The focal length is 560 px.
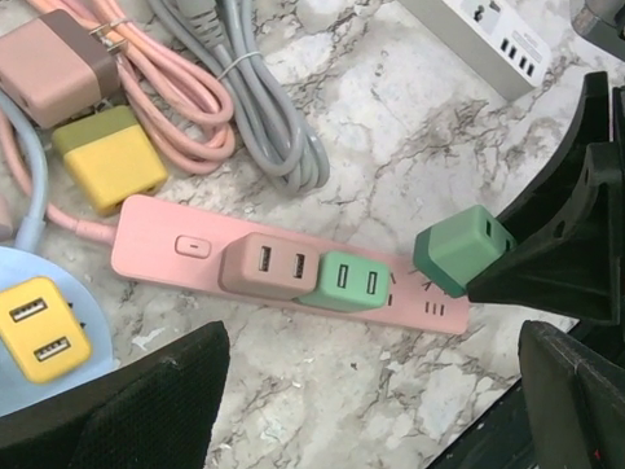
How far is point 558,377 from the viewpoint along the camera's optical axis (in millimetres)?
107

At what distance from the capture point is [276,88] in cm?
33.3

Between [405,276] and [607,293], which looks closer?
[607,293]

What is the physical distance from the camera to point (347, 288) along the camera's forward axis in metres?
0.297

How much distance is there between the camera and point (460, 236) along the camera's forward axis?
0.932 feet

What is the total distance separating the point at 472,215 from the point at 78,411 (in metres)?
0.233

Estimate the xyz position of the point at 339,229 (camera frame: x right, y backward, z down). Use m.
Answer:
(0.020, -0.385, -0.003)

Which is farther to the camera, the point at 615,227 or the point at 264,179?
the point at 264,179

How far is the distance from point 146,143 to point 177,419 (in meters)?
0.227

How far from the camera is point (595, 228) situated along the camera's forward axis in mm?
224

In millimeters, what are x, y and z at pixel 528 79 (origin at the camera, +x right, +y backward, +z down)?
(177, -443, -127)

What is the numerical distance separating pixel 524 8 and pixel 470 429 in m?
0.377

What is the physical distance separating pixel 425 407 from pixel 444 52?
279 millimetres

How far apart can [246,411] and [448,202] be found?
0.698 feet

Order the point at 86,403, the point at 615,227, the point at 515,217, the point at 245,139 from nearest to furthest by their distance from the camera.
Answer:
the point at 86,403
the point at 615,227
the point at 515,217
the point at 245,139

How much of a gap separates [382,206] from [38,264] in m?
0.215

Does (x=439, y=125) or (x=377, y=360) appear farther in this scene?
(x=439, y=125)

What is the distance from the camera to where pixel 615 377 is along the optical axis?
0.093 metres

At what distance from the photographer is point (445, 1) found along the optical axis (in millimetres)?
420

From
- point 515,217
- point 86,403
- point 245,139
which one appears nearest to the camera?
point 86,403

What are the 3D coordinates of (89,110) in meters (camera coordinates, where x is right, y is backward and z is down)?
(-0.117, -0.326, -0.066)

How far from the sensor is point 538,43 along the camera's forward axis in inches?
17.98

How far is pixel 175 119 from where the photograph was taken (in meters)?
0.352
